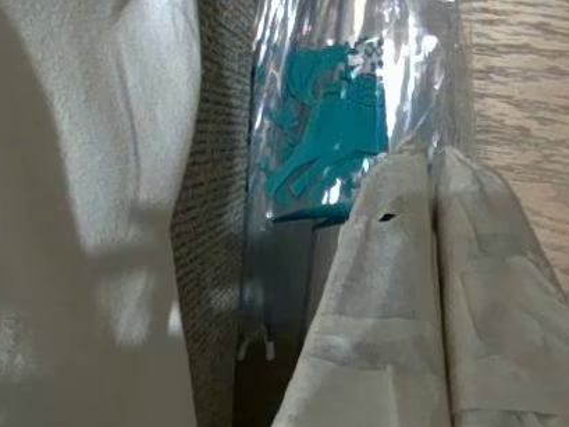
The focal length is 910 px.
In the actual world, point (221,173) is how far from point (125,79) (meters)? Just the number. 0.167
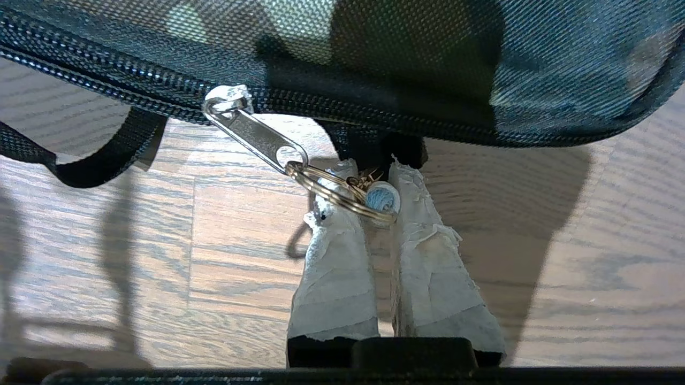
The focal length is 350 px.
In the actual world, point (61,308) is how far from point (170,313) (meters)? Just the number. 0.096
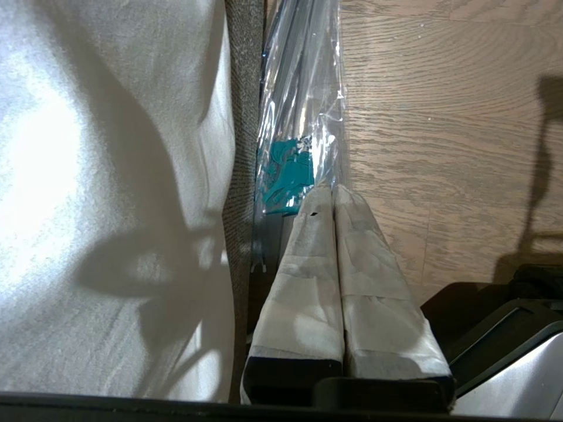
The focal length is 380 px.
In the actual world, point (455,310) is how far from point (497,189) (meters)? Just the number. 0.197
